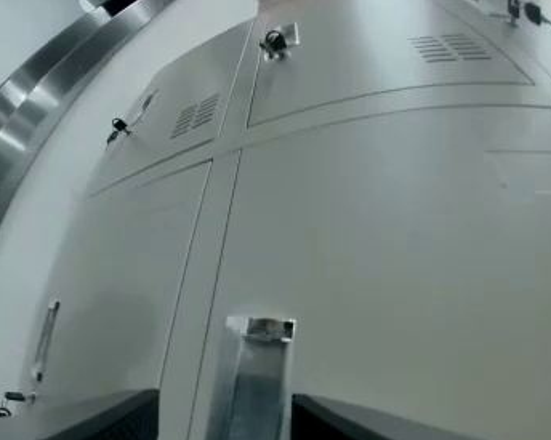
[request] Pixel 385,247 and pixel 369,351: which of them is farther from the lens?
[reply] pixel 385,247
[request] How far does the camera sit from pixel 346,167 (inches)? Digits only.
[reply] 6.4
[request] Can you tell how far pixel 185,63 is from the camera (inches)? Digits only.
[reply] 18.6
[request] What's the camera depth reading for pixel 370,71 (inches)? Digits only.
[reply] 8.4
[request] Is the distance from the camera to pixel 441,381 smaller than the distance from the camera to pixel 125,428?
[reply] no
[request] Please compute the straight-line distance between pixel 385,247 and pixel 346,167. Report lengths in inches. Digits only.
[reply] 2.4
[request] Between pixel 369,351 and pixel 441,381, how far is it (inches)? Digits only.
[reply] 1.4
